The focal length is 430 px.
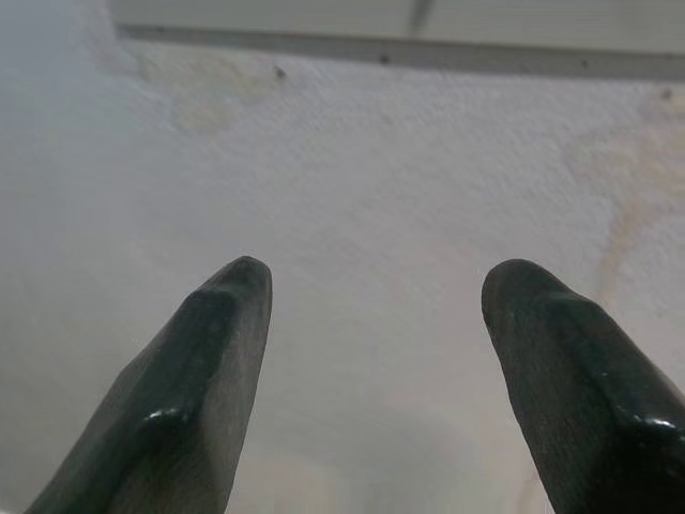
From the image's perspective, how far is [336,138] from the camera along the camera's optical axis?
22.4 cm

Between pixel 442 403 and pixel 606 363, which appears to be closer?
pixel 606 363

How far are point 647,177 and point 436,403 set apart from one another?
187 mm

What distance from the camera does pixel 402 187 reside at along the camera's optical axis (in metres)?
0.226

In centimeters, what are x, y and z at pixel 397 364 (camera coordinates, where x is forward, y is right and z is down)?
(29.1, 3.6, 7.6)

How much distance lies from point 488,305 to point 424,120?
0.128 m

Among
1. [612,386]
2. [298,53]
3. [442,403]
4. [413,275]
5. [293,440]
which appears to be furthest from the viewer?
[293,440]

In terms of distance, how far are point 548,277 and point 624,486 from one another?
0.040 m

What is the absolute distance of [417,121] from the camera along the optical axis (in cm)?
20.6

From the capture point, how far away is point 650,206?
193 mm

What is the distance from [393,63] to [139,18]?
0.137 meters

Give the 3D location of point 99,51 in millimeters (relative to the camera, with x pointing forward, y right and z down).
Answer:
(244, -139, -113)

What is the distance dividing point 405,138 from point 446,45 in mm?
45

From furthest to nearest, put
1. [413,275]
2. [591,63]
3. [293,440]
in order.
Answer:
[293,440]
[413,275]
[591,63]

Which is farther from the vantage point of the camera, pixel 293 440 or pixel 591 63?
pixel 293 440

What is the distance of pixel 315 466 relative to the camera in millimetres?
381

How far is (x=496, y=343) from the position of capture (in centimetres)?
9.6

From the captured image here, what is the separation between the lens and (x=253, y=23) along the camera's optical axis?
0.206 metres

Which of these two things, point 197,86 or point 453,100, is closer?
point 453,100

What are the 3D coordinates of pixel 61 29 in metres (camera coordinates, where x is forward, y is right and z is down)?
(0.244, -0.160, -0.126)

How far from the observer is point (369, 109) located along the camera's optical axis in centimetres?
21.0

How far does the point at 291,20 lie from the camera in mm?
200

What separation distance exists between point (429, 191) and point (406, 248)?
0.125 ft
